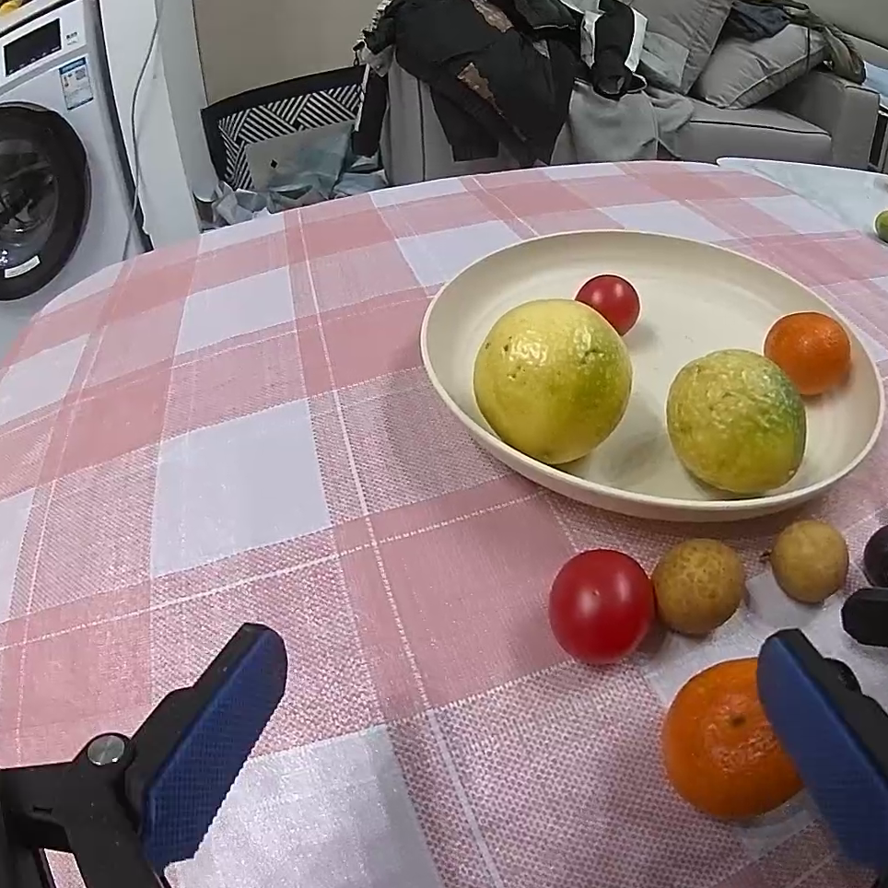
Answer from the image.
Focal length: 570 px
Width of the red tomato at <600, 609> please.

0.033 meters

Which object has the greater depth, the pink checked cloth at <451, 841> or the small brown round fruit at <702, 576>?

the small brown round fruit

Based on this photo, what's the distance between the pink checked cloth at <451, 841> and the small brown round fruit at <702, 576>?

0.112 meters

